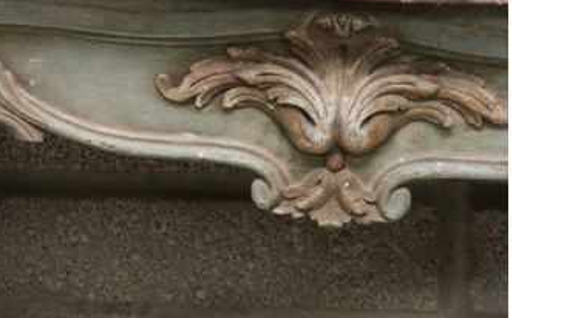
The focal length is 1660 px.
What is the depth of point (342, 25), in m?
1.012
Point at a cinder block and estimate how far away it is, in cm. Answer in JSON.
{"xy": [172, 252], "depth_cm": 153.3}
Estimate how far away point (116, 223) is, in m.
1.533
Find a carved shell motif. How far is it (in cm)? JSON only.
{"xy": [336, 104], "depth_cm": 103.5}
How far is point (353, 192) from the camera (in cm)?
105.1
